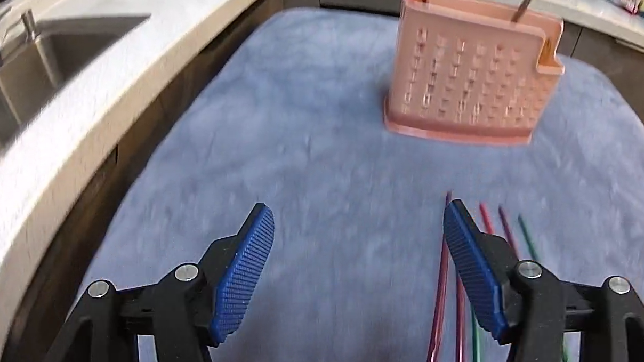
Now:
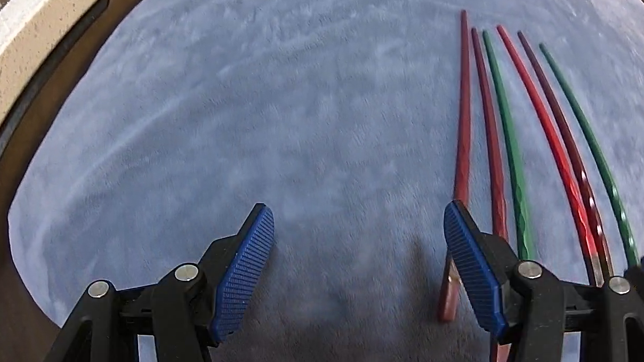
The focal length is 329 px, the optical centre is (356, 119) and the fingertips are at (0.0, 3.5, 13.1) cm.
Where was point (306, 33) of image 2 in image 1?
[305, 233]
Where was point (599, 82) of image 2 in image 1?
[572, 242]
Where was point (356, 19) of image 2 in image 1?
[350, 214]
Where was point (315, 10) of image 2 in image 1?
[313, 203]
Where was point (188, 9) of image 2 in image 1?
[195, 189]
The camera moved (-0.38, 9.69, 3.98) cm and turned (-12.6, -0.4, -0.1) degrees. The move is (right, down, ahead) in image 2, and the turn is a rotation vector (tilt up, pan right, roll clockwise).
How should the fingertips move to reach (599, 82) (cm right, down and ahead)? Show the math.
Same point in image 1: (572, 242)
Lens distortion: too large to triangulate
Depth ≈ 23.7 cm
Right of the camera ≈ 22.0 cm
Down from the camera ≈ -3.3 cm
From the fingertips = (right, down, depth) − fingertips = (22.0, -3.3, 23.7) − (0.0, 3.5, 13.1) = (22.0, -6.8, 10.6) cm
Would the fingertips close on that exact spot? no
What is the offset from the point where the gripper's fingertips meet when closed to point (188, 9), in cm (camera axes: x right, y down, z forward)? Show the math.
Same point in image 1: (195, 189)
Lens distortion: too large to triangulate
Depth ≈ 24.4 cm
Right of the camera ≈ -14.4 cm
Down from the camera ≈ -9.4 cm
From the fingertips = (right, down, depth) − fingertips = (-14.4, -9.4, 24.4) − (0.0, 3.5, 13.1) = (-14.4, -12.9, 11.3) cm
Would the fingertips close on that exact spot? no
